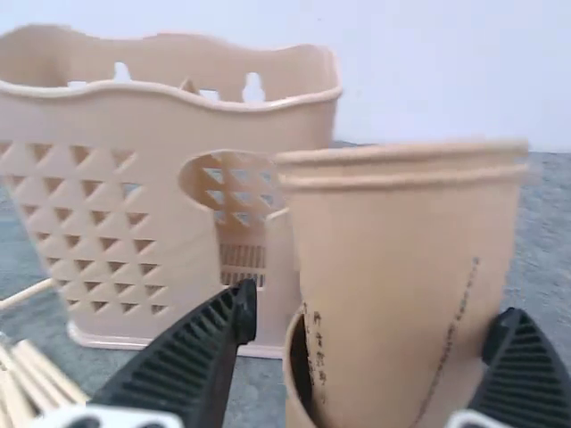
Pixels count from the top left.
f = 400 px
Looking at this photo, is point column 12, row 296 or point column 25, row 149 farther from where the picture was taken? Point column 12, row 296.
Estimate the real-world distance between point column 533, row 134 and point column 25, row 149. 504 mm.
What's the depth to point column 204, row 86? 209 mm.
